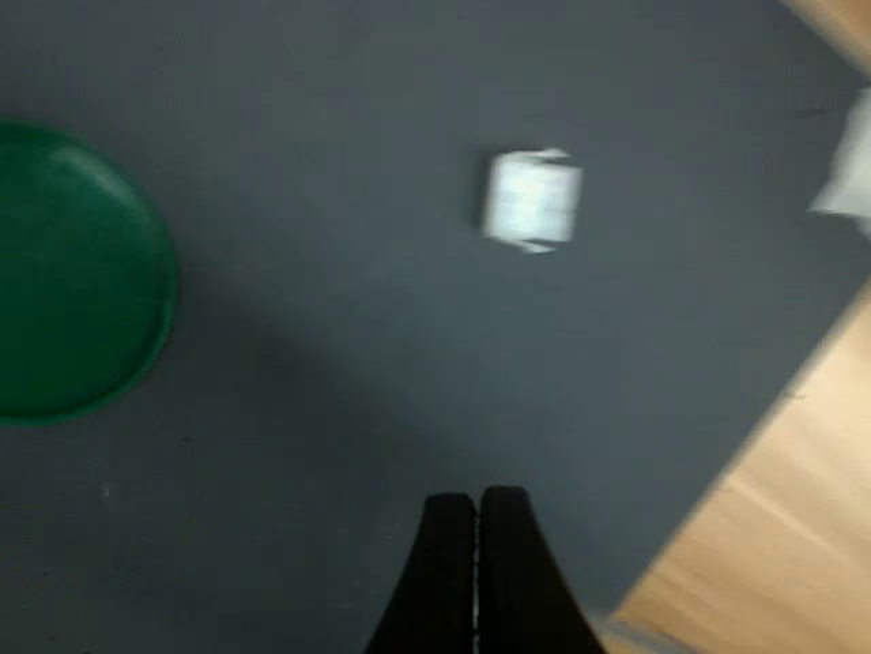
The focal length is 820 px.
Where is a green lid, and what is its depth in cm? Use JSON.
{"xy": [68, 273], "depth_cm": 24.4}
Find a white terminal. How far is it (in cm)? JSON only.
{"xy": [531, 200], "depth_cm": 25.1}
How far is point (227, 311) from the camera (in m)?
0.255
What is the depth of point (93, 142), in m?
0.240
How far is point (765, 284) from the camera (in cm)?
27.5
